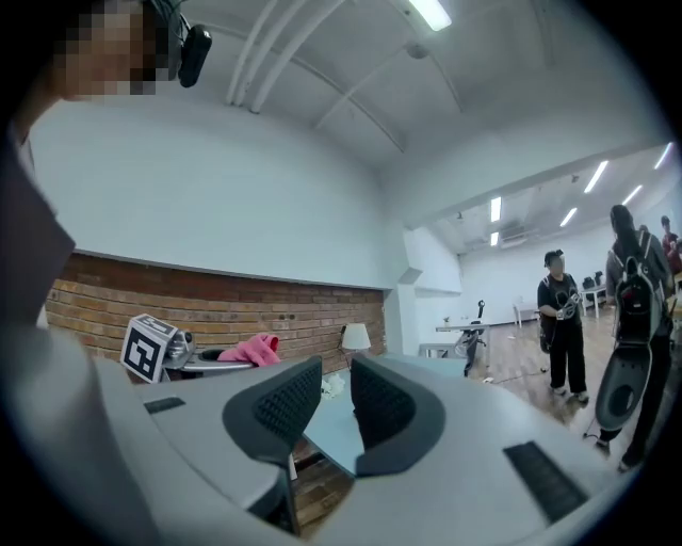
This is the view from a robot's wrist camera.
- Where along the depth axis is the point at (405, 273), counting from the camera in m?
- 1.55 m
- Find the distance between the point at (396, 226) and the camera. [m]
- 1.66 m
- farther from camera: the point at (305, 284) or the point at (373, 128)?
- the point at (373, 128)
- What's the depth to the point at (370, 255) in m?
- 1.45 m
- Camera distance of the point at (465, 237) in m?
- 3.83 m
